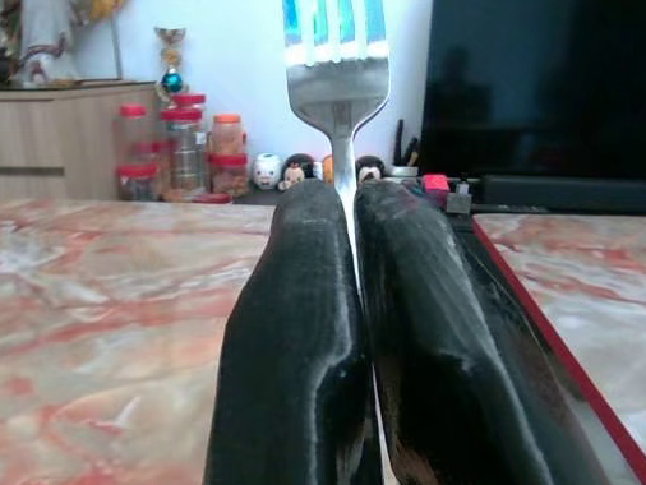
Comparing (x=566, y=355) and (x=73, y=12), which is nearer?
(x=566, y=355)

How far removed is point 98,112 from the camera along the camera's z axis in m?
1.271

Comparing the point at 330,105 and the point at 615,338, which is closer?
the point at 330,105

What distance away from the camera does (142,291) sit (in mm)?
515

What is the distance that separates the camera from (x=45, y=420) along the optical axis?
0.320 metres

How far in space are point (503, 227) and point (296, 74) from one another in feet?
2.259

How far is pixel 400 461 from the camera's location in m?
0.077

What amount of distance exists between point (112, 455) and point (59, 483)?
0.032 m

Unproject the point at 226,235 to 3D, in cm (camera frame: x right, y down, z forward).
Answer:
(-13.5, -0.9, 70.0)

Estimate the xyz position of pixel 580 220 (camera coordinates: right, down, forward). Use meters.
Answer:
(0.390, -0.034, 0.797)

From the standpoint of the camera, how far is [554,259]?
62.8cm

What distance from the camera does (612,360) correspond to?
16.12 inches

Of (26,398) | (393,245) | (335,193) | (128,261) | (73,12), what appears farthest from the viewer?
(73,12)

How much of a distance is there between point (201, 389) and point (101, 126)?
3.692ft

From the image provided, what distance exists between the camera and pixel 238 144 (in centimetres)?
150.5

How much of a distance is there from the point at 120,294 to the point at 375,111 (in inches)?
17.95

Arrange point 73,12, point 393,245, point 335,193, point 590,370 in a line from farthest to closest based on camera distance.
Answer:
point 73,12 > point 590,370 > point 335,193 > point 393,245

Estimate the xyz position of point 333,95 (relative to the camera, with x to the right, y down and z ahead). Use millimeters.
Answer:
(2, -33, 115)

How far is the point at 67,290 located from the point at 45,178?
2.551 feet

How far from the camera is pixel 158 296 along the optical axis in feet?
1.649

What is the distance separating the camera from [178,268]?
577 millimetres

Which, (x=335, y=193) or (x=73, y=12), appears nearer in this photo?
(x=335, y=193)

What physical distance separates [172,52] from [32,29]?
40.1cm
